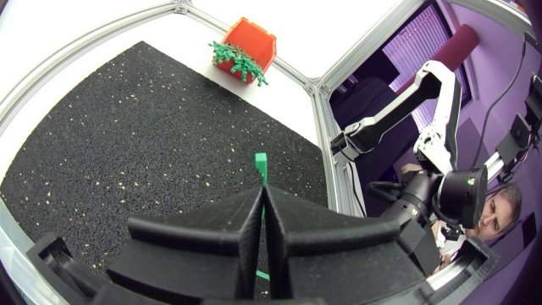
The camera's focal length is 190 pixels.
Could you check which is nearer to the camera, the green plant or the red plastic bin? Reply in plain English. Looks like the green plant.
